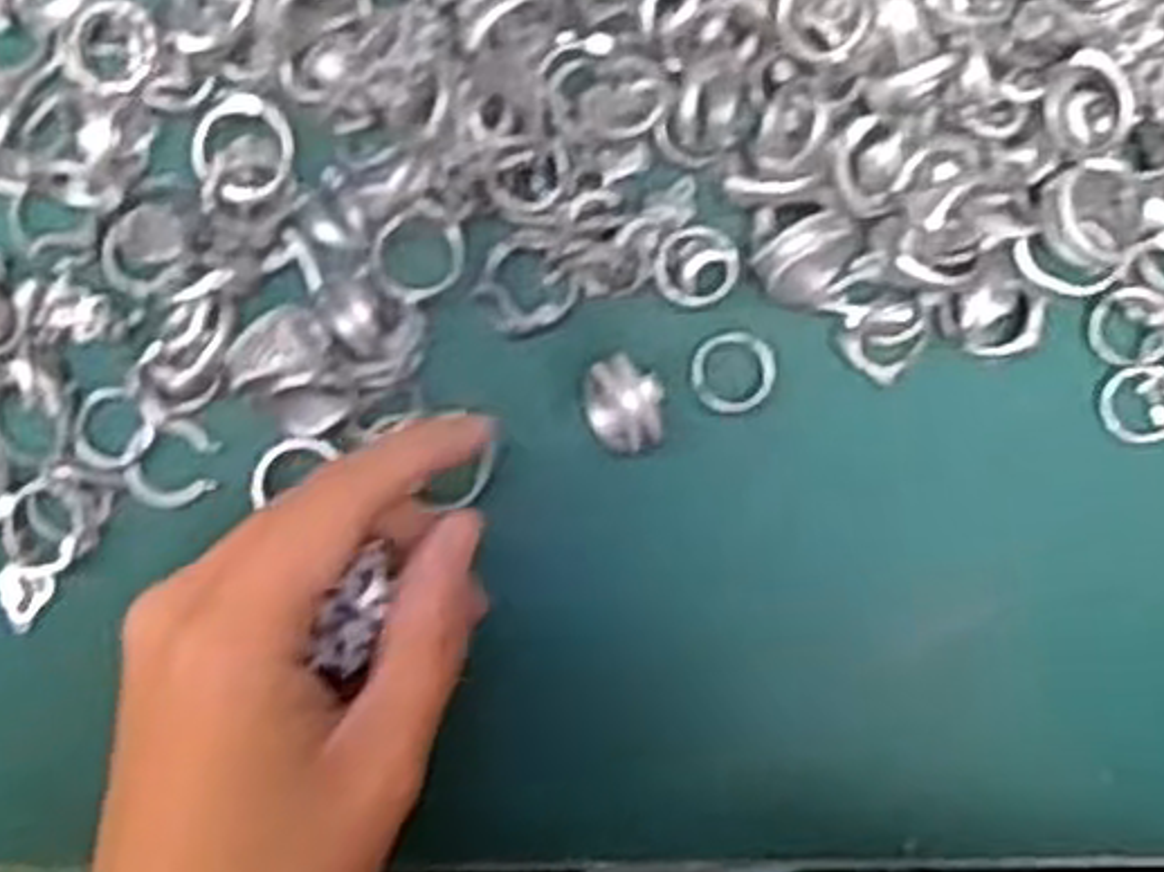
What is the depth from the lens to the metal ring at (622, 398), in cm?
39.2
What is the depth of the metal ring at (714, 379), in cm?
40.2
